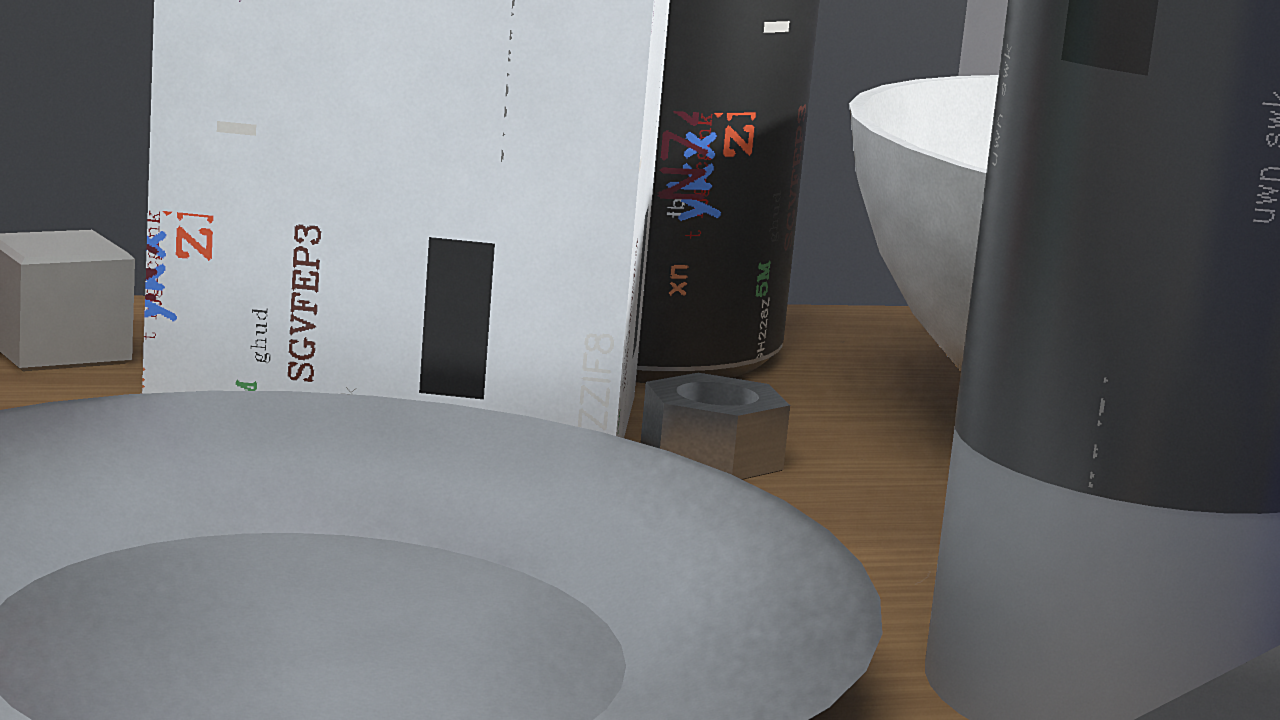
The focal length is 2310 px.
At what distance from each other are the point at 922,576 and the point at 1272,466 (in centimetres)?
9.4

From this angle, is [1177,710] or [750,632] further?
[750,632]

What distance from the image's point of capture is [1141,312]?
1.041ft

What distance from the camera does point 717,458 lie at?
44.6 centimetres

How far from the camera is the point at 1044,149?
323 millimetres

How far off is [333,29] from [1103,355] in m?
0.164

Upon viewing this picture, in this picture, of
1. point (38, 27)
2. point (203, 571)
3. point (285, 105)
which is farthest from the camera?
point (38, 27)

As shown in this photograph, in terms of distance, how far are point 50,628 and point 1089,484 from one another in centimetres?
15.2

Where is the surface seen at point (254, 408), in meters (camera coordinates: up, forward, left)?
(-0.009, 0.410, 0.068)

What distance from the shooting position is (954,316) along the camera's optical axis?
0.442 meters

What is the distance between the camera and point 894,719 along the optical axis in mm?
344

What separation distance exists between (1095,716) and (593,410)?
0.429 feet

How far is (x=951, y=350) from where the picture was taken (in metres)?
0.459

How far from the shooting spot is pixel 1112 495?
0.324 metres

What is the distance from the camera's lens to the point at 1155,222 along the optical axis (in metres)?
0.314

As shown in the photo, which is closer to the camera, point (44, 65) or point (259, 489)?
point (259, 489)

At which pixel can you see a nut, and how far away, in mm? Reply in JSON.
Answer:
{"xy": [718, 422], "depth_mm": 445}

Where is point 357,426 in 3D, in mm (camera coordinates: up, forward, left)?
(-12, 410, 50)
